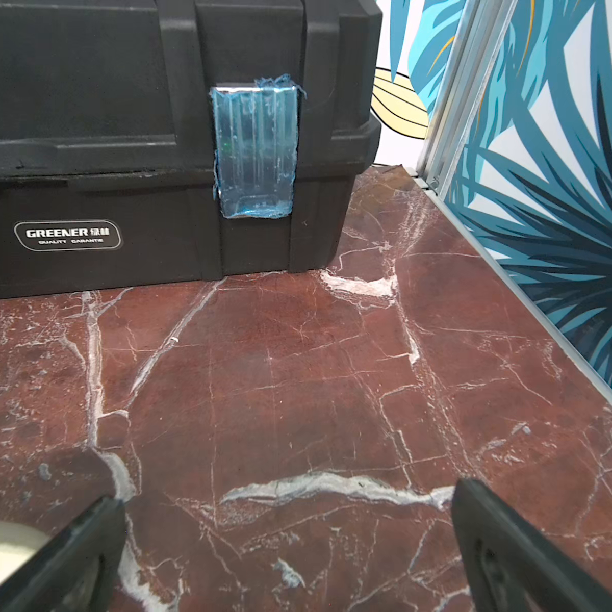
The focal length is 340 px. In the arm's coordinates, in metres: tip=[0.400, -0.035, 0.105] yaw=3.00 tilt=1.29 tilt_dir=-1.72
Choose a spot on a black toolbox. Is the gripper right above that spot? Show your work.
Black toolbox: pixel (2, 124)
Spot straight below the gripper: (281, 576)
Offset right in the image: about -0.147 m
Offset up in the image: about 0.147 m
Image right, in the arm's axes = (cos(yaw), sin(yaw)) = (cos(3.00), sin(3.00)) = (-0.990, 0.141)
Image up, in the arm's axes = (-sin(yaw), cos(yaw)) = (-0.141, -0.990)
Move = offset right * image right + offset up * image up = -0.147 * (-0.990, 0.141) + 0.147 * (-0.141, -0.990) = (0.125, -0.166) m
New position = tip + move = (0.400, -0.035) + (0.125, -0.166) = (0.525, -0.201) m
Length of the move = sqrt(0.125^2 + (-0.166)^2) = 0.208 m
Lined up (within 0.02 m)? 0.208 >= 0.02, so no
